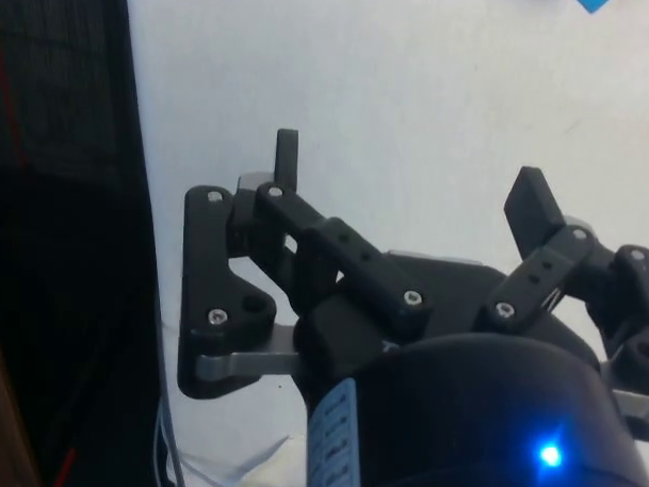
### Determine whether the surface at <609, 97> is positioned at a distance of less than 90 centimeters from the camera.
yes

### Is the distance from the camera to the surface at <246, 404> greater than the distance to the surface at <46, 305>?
no

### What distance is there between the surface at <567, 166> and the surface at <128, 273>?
106.6 centimeters

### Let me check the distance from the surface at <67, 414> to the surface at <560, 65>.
92.8 centimeters

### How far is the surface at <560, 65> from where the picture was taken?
42.6 centimeters

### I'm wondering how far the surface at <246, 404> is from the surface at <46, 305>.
72.7 centimeters

